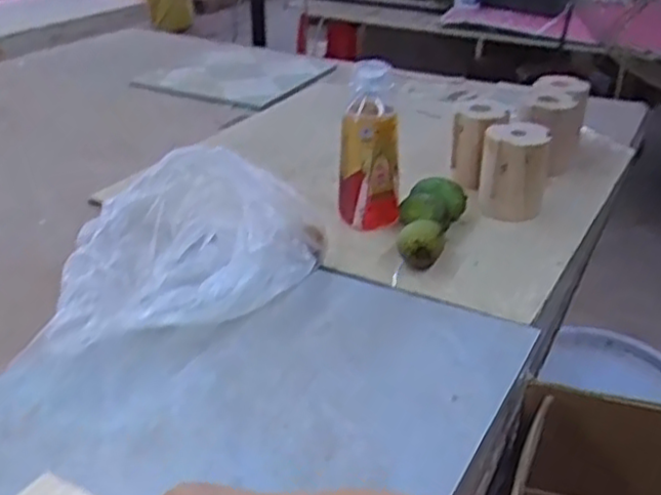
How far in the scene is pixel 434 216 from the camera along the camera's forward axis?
0.846m

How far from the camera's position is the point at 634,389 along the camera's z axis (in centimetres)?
114.5

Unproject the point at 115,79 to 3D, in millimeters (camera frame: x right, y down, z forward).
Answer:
(-403, -315, 1388)

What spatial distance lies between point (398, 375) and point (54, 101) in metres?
0.910

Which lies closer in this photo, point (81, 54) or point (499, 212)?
point (499, 212)

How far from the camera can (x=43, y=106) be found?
1.279m

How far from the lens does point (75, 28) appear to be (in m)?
2.086

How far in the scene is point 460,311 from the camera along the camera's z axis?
2.361 ft

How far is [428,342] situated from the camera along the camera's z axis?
70.2 cm

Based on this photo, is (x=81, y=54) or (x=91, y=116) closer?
(x=91, y=116)

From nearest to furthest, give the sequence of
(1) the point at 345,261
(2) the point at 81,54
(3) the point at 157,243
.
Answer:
(3) the point at 157,243
(1) the point at 345,261
(2) the point at 81,54

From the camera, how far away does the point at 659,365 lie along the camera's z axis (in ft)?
3.668

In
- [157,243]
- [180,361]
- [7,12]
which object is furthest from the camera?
[7,12]

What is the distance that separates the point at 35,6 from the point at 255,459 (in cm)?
187.3

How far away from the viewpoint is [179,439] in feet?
1.903

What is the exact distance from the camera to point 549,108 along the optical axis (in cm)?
100.9

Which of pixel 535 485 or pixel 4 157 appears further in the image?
pixel 4 157

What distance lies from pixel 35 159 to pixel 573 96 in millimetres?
798

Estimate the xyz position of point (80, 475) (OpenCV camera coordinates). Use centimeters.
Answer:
(-18.6, 17.0, 55.0)

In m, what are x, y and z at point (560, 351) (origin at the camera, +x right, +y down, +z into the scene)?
(0.373, 0.168, 1.189)

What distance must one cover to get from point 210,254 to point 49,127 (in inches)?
22.51

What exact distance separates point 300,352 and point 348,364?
0.149ft

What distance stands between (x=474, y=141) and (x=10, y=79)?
904 mm
